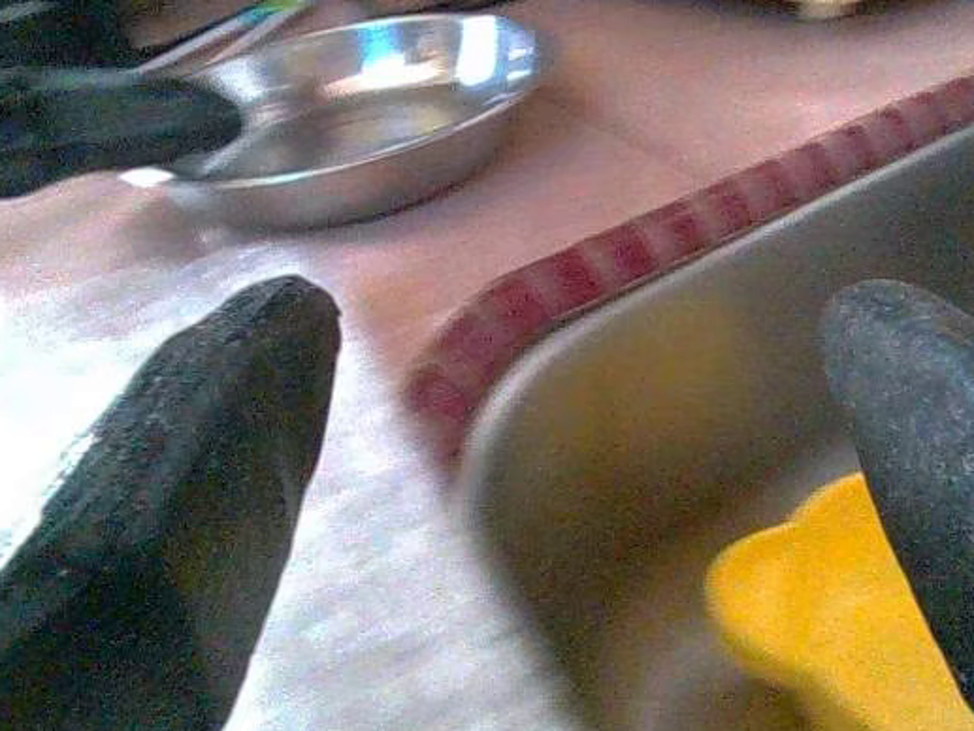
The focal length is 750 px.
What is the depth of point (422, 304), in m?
0.217
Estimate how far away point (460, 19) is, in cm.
32.0
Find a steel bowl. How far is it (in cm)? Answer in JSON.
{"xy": [368, 115], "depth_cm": 34.0}
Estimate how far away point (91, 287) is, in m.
0.253
